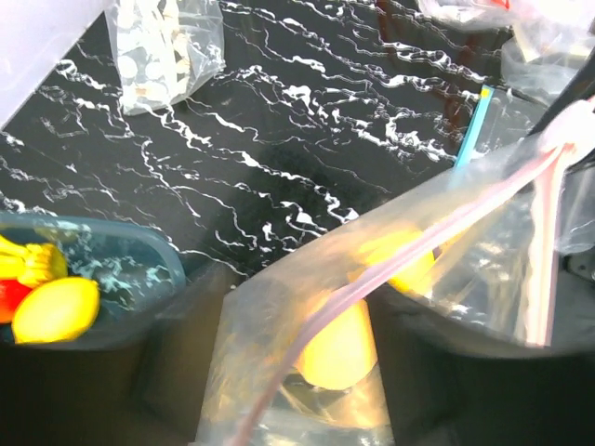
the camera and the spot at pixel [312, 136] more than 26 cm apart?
yes
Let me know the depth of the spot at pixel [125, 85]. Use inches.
Estimated at 20.0 in.
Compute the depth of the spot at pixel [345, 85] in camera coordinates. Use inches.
I'd say 20.3 in.
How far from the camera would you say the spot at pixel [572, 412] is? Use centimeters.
Estimated at 4.2 cm.
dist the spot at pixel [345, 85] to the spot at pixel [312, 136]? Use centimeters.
~9.4 cm
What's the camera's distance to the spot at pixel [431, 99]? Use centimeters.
I'd say 50.6 cm.
